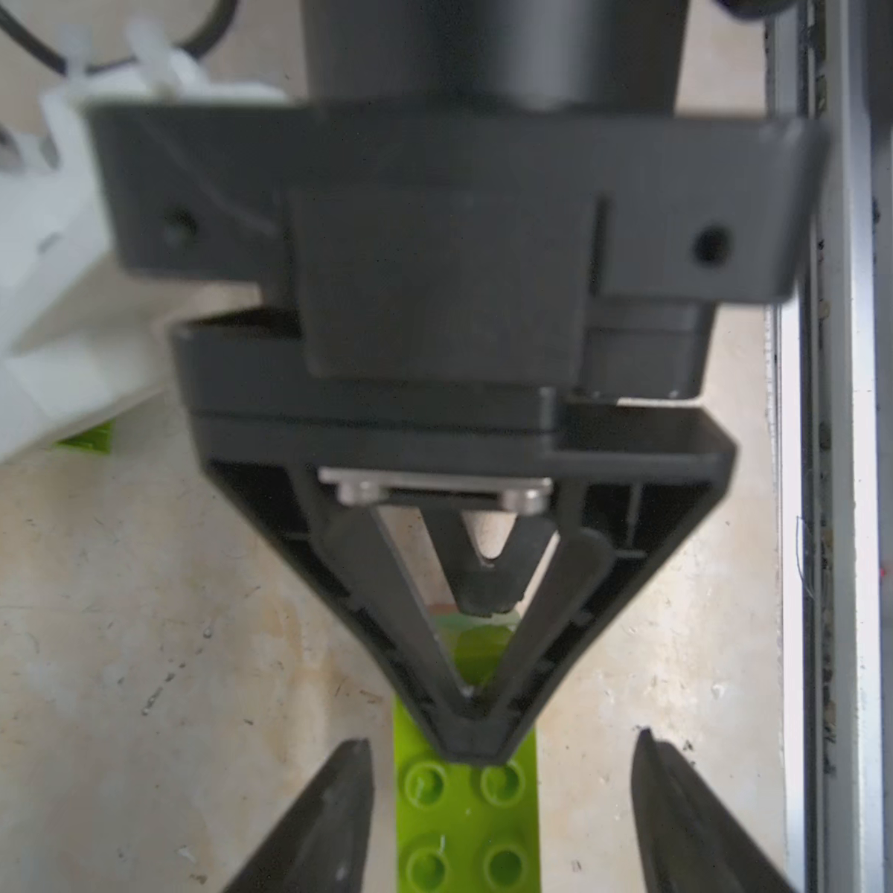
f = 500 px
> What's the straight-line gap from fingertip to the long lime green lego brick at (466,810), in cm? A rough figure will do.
Approx. 3 cm.
